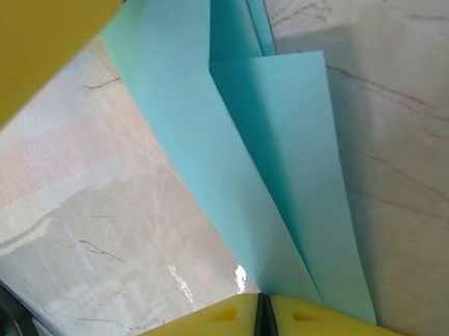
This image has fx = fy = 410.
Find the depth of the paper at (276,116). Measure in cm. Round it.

about 7cm

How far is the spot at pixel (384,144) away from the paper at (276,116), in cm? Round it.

about 2cm

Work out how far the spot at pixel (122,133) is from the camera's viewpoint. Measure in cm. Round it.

about 11cm

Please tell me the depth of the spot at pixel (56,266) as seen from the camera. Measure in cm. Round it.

about 21cm

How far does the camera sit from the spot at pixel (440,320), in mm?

about 64mm

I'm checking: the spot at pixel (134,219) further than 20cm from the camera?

no

